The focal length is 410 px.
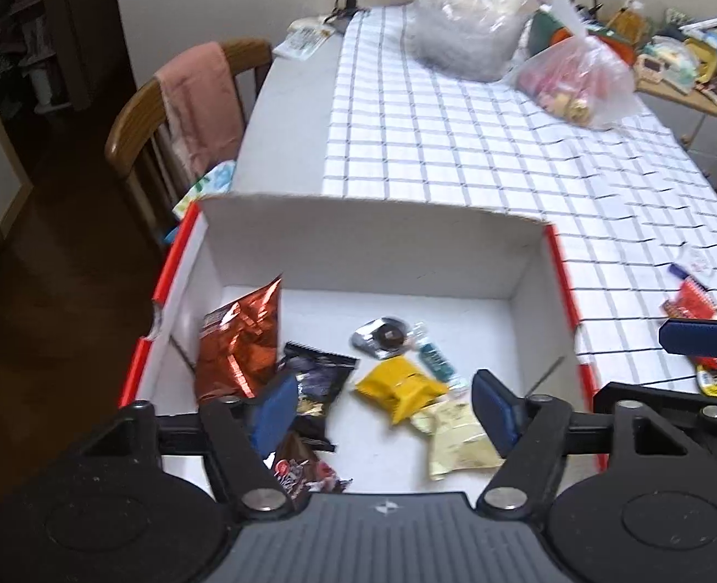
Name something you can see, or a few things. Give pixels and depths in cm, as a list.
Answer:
- pink towel (198,99): 65.3 cm
- pale yellow packet (458,433): 25.3 cm
- copper foil bag (239,339): 27.4 cm
- black packet (315,381): 27.1 cm
- silver cup (382,339): 33.4 cm

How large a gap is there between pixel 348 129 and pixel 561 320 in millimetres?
390

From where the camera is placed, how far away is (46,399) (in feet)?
3.178

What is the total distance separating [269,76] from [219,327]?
0.521 metres

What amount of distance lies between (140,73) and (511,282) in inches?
44.67

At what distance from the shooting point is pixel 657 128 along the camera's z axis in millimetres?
618

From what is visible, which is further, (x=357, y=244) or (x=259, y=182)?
(x=259, y=182)

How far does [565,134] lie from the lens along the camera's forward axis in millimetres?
558

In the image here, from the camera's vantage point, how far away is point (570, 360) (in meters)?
0.238

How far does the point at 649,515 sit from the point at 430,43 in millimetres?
750

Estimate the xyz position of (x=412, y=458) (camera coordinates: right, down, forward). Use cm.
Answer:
(3.8, 12.4, 28.6)

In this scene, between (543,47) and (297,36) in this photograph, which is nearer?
(543,47)

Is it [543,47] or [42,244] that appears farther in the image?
[42,244]

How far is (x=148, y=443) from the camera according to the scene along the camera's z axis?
7.7 centimetres

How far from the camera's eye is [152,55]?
89.1 cm

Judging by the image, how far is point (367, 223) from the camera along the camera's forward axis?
0.304m

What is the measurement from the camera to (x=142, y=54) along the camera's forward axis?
0.882 m

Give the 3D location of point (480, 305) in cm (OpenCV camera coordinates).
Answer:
(11.1, 1.3, 36.5)
